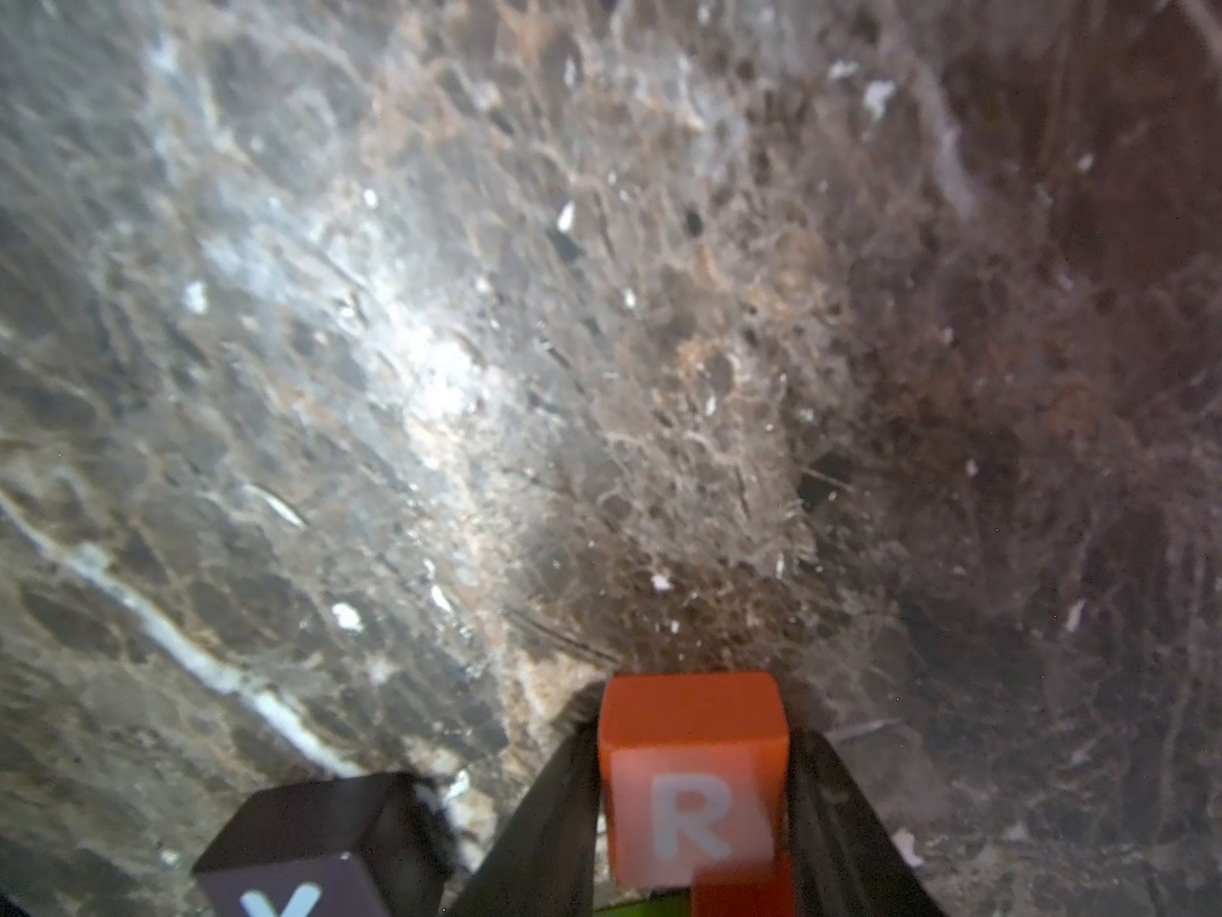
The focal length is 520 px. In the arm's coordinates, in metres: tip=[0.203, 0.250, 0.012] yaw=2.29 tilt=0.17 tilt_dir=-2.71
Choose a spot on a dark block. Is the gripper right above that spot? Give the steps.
Dark block: at (308, 841)
Spot straight below the gripper: (688, 764)
Gap right in the picture ~ -0.064 m
Gap up in the picture ~ -0.004 m
Picture right, in the arm's axes = (cos(yaw), sin(yaw)) = (cos(2.29), sin(2.29)) = (-0.659, 0.752)
Picture up, in the arm's axes = (-sin(yaw), cos(yaw)) = (-0.752, -0.659)
Move = gap right * picture right + gap up * picture up = -0.064 * (-0.659, 0.752) + (-0.004) * (-0.752, -0.659) = (0.045, -0.045) m
Goal = tip + move = (0.203, 0.250) + (0.045, -0.045) = (0.248, 0.205) m
Distance to move = sqrt(0.045**2 + (-0.045)**2) = 0.064 m
Lined up (within 0.02 m)? 0.064 >= 0.02, so no
